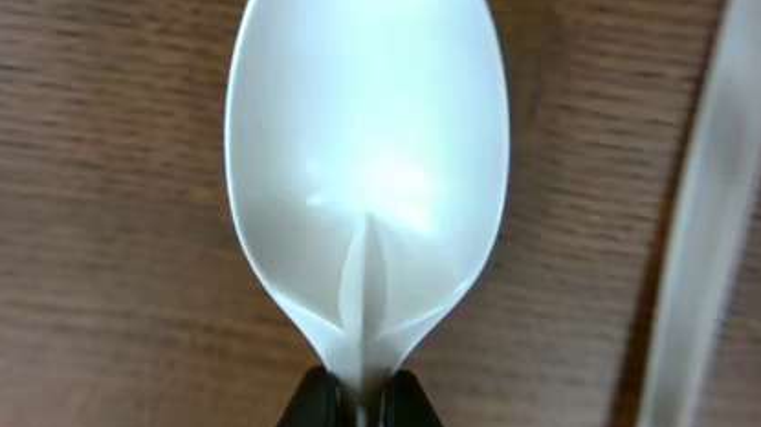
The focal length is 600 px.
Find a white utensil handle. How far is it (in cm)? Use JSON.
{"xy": [725, 158], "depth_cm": 9.2}
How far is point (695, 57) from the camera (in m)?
0.09
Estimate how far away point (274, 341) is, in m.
0.10
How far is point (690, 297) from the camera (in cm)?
9.8
